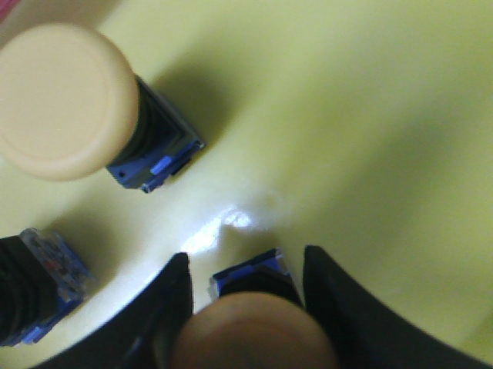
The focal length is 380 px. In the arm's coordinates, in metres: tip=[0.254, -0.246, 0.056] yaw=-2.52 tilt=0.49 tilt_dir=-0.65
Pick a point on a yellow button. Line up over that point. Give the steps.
Yellow button: at (255, 327)
Spot straight below the gripper: (251, 278)
Gap right in the image: about 0.007 m
Gap up in the image: about -0.004 m
Image right, in the arm's axes = (cos(yaw), sin(yaw)) = (cos(-2.52), sin(-2.52)) = (-0.813, -0.582)
Image up, in the arm's axes = (-sin(yaw), cos(yaw)) = (0.582, -0.813)
Move = gap right * image right + gap up * image up = 0.007 * (-0.813, -0.582) + (-0.004) * (0.582, -0.813) = (-0.008, -0.001) m
New position = tip + move = (0.254, -0.246) + (-0.008, -0.001) = (0.246, -0.247) m
Distance to move = sqrt((-0.008)^2 + (-0.001)^2) = 0.008 m
Already lined up (within 0.02 m)? 0.008 < 0.02, so yes
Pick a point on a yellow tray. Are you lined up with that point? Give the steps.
Yellow tray: at (347, 131)
Spot straight below the gripper: (251, 278)
Gap right in the image: about 0.038 m
Gap up in the image: about 0.055 m
Image right, in the arm's axes = (cos(yaw), sin(yaw)) = (cos(-2.52), sin(-2.52)) = (-0.813, -0.582)
Image up, in the arm's axes = (-sin(yaw), cos(yaw)) = (0.582, -0.813)
Move = gap right * image right + gap up * image up = 0.038 * (-0.813, -0.582) + 0.055 * (0.582, -0.813) = (0.001, -0.067) m
New position = tip + move = (0.254, -0.246) + (0.001, -0.067) = (0.255, -0.313) m
Distance to move = sqrt(0.001^2 + (-0.067)^2) = 0.067 m
Lined up (within 0.02 m)? 0.067 >= 0.02, so no
